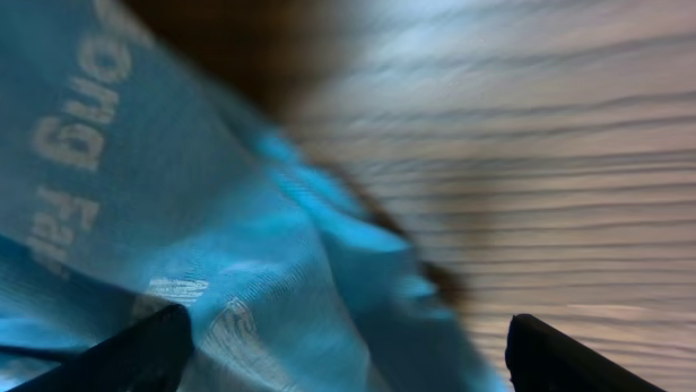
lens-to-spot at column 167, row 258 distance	96 mm
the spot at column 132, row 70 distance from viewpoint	76 mm
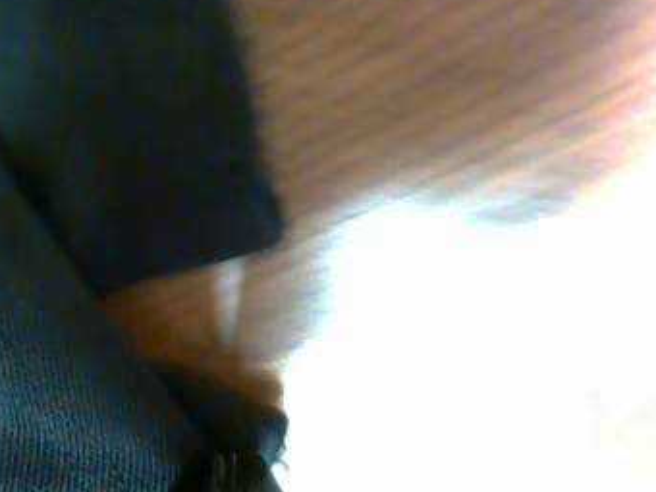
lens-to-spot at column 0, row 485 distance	93 mm
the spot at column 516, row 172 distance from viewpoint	85 mm
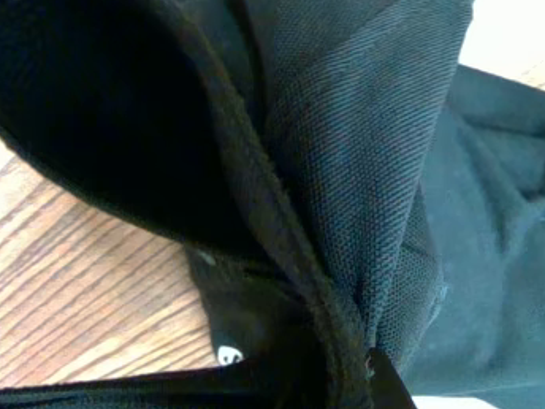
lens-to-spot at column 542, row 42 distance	244 mm
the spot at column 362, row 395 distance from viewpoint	71 mm
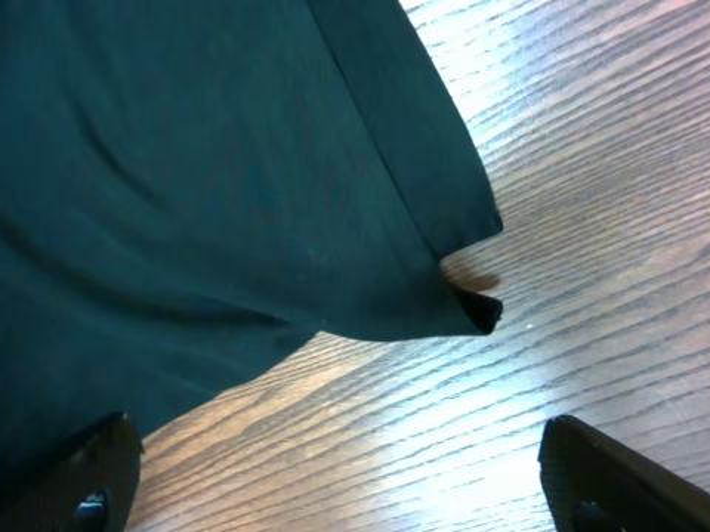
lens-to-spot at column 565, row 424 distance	88 mm
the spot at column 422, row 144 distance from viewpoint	227 mm
